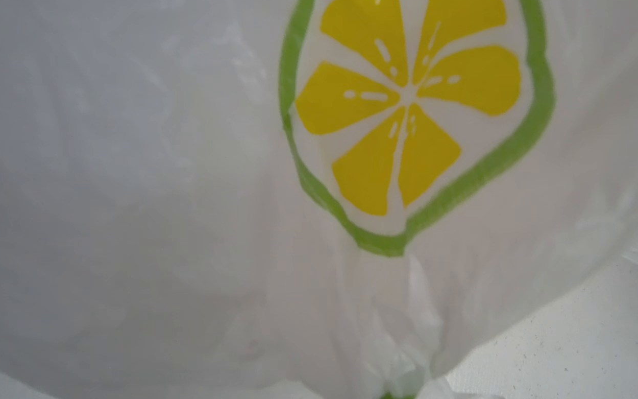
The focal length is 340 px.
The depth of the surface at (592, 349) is 30 cm.
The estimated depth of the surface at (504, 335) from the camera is 27 cm.
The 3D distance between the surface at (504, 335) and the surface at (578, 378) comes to 10 cm.
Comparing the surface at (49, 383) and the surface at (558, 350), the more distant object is the surface at (558, 350).
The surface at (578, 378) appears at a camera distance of 29 cm.
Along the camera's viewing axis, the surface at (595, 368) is 30 cm out.
